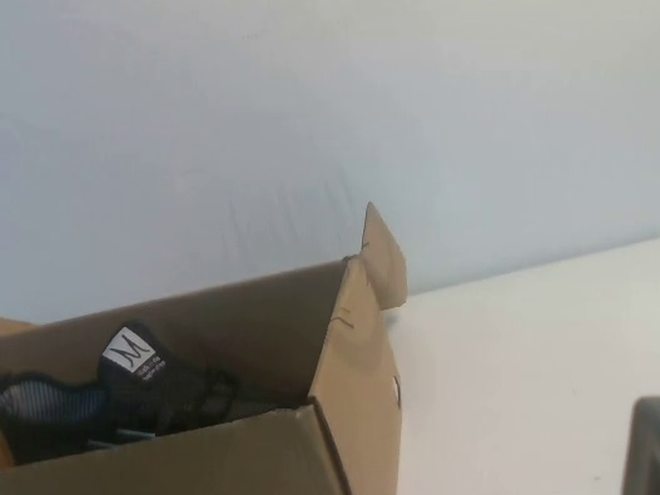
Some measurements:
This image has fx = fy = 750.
In this gripper camera view, is the white logo tag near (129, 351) too wide to fit between fingers that open to 5 cm? no
Which horizontal direction must the white logo tag itself travel to be centred in the picture? right
